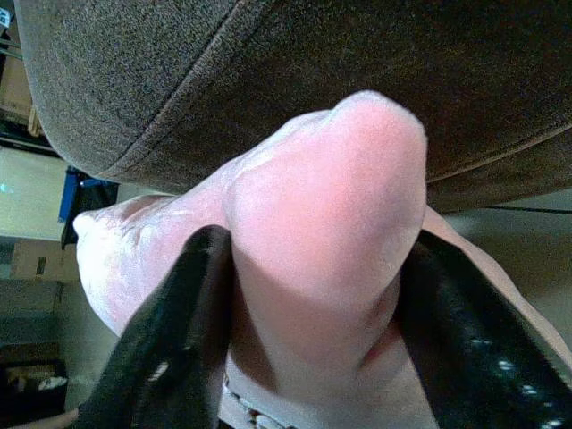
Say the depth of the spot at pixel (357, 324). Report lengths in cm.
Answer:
7.4cm
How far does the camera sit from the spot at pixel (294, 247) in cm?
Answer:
6.8cm
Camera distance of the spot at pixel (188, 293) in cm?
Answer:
6.8cm
